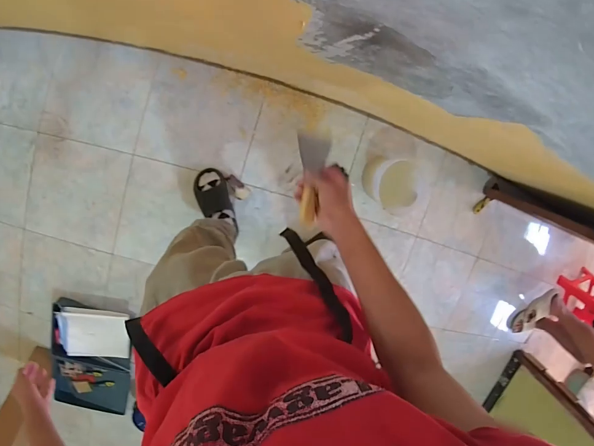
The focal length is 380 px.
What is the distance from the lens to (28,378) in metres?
0.553

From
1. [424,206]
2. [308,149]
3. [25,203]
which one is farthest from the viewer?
[424,206]

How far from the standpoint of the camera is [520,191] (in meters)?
1.714

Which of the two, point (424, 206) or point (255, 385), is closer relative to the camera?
point (255, 385)

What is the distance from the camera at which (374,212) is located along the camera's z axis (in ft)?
5.069

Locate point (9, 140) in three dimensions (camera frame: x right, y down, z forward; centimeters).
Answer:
(-111.0, -34.0, 114.2)

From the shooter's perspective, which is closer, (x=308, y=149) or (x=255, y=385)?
(x=255, y=385)

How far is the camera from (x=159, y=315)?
19.89 inches

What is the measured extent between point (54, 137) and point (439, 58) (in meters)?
1.326

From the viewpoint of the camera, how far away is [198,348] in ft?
1.329

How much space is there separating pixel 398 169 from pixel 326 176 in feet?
2.568

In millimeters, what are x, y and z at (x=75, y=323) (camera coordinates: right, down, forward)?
(-905, 419, 1325)

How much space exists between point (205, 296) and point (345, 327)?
197 mm

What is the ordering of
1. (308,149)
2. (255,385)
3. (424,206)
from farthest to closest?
(424,206) > (308,149) > (255,385)

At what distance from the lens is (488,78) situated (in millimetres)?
467

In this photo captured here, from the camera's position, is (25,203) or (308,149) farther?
(25,203)

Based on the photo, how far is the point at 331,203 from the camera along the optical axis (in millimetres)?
606

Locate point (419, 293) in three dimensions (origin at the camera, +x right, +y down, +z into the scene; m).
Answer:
(0.574, 0.316, 1.668)

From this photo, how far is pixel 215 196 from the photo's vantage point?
4.345 feet

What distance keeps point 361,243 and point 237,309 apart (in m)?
0.227

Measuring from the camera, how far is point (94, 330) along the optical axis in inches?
53.98

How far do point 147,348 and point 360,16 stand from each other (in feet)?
1.581

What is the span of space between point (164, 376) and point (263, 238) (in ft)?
3.491
